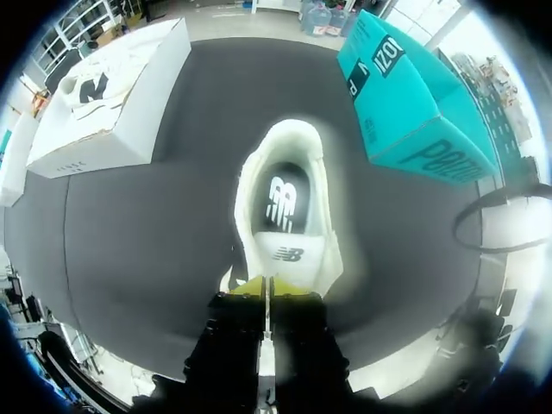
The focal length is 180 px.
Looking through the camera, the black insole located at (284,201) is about nineteen centimetres away.
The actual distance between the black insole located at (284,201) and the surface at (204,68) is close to thirty centimetres.
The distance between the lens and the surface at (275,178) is nineteen centimetres.
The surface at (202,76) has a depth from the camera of twenty-five centimetres.
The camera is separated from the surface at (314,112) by twenty-six centimetres.
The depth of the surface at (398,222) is twenty-five centimetres.
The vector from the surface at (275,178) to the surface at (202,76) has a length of twenty-five centimetres.
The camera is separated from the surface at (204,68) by twenty-five centimetres.
